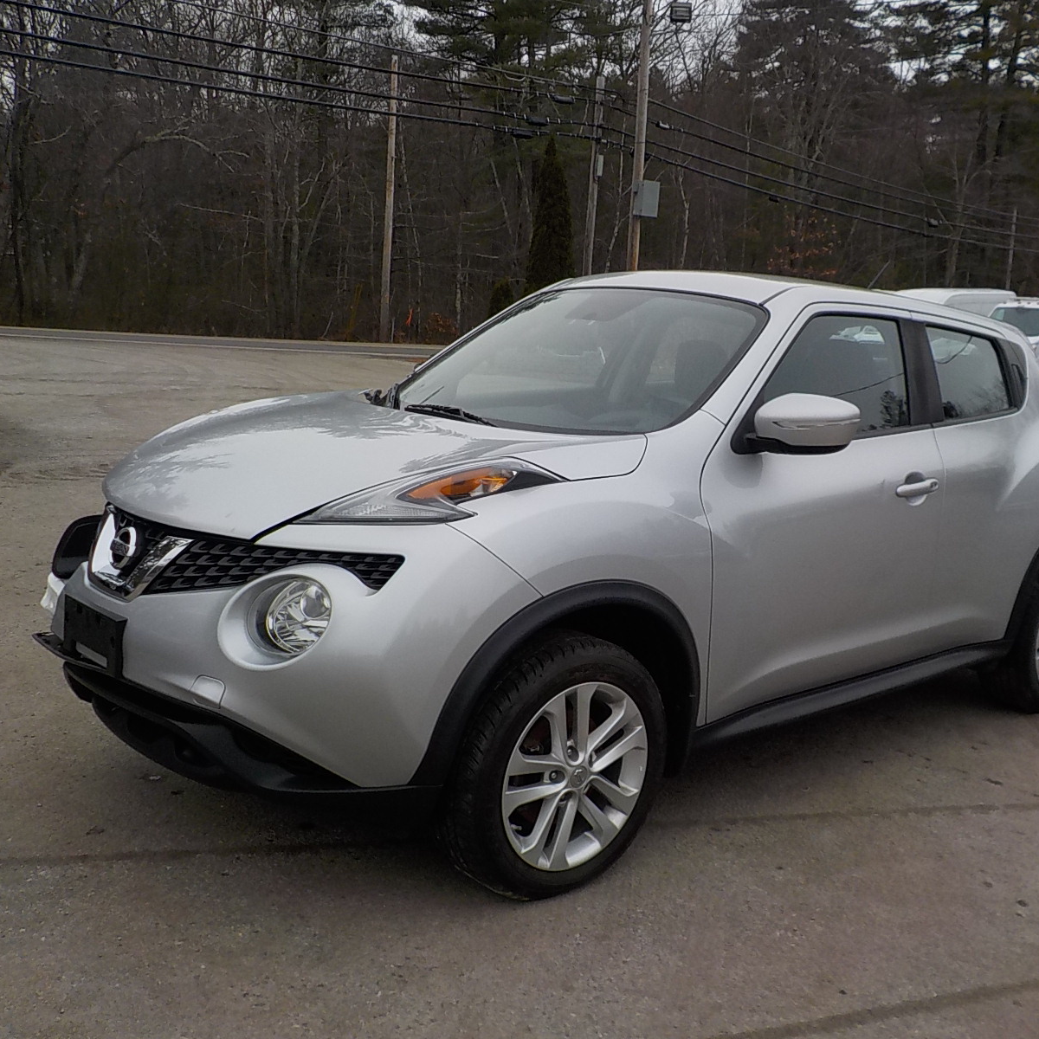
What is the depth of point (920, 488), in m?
3.703
